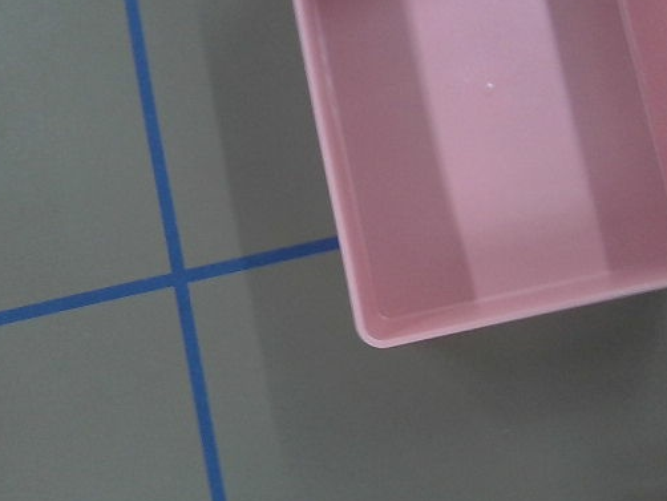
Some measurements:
[request] Camera distance of pixel [385, 47]? Measure in inches.
[reply] That's 18.0 in.
[request] please estimate depth for pixel [423, 312]
Measure in inches.
[reply] Depth: 17.3 in.
[request] How much distance separates the camera from pixel [170, 110]? Measure in inches.
[reply] Its depth is about 18.5 in.
